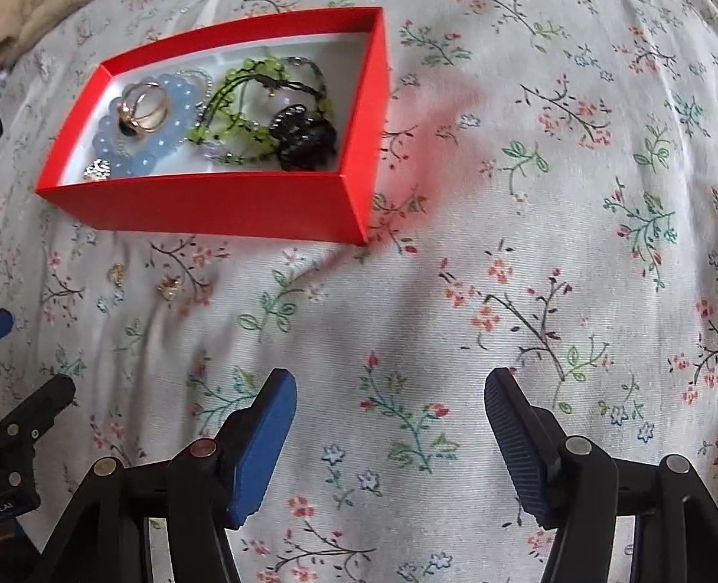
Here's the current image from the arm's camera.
Query: Which object, the red box at [208, 209] or the point at [156, 243], has more distance to the camera? Answer in JSON.
Result: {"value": "point at [156, 243]"}
Query: What depth does the camera see the point at [568, 311] at, in millimetres? Answer in JSON.
Result: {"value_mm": 152}
Query: Distance from camera to the point at [234, 124]: does it exceed 73 millimeters? Answer in JSON.
Result: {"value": true}
Query: What depth does the camera see the point at [136, 415] at, in millimetres? Answer in JSON.
Result: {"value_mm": 177}
